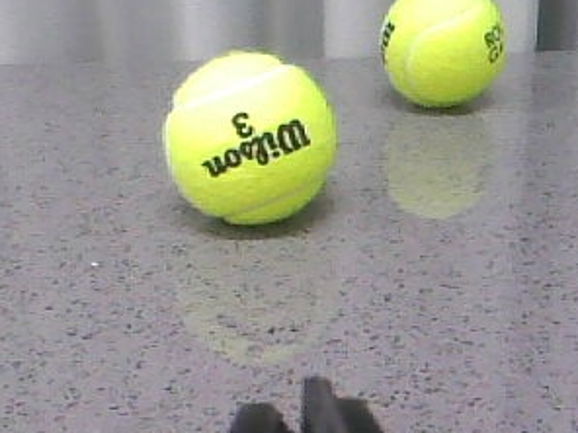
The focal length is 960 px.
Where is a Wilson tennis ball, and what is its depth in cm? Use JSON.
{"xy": [444, 26], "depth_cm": 50.2}
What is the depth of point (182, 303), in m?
0.336
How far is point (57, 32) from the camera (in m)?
0.661
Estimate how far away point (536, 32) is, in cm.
65.9
